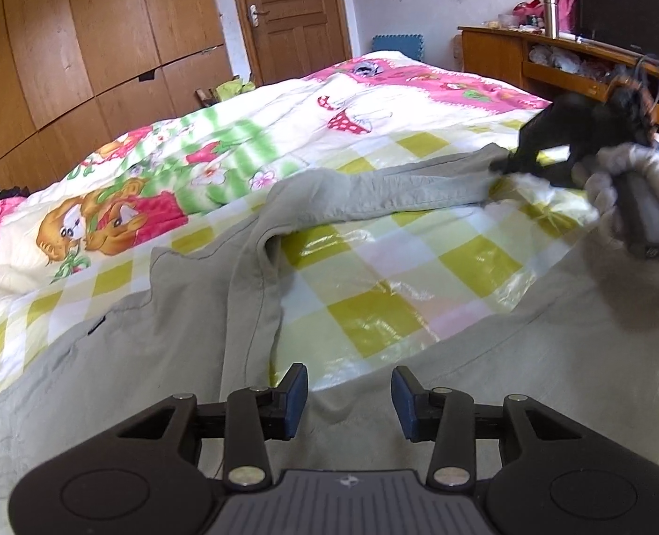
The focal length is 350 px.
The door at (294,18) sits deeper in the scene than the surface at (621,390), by 206.6 centimetres.
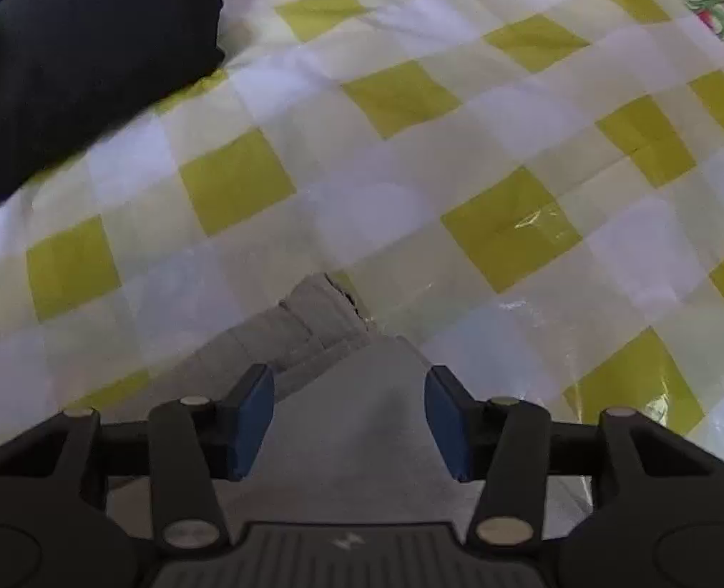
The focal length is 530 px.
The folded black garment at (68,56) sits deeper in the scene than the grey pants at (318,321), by 7.8 centimetres.
